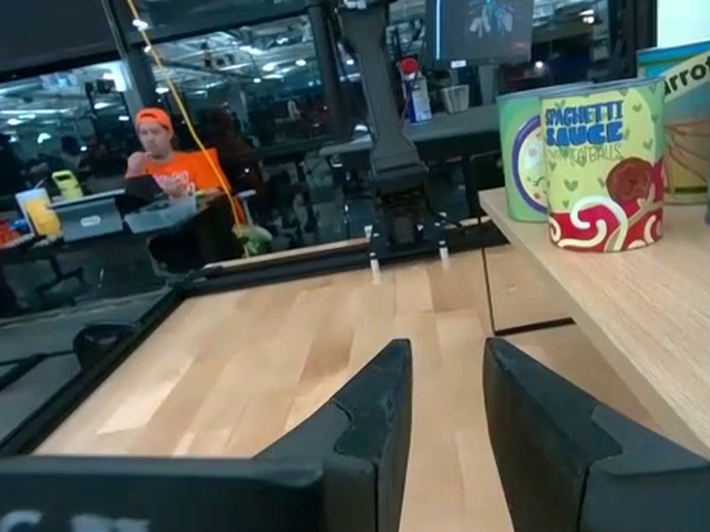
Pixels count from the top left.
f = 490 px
(1) Measure the straight-line distance from pixel <449, 239> to pixel <690, 116>. Answer in cm.
Solution: 49.0
(2) From the camera's viewpoint, is pixel <557, 233> closer in than pixel <449, 239>?
Solution: Yes.
(3) Please tell me the depth of pixel <295, 108> as seen from the camera. Answer in cm.
Solution: 350.3
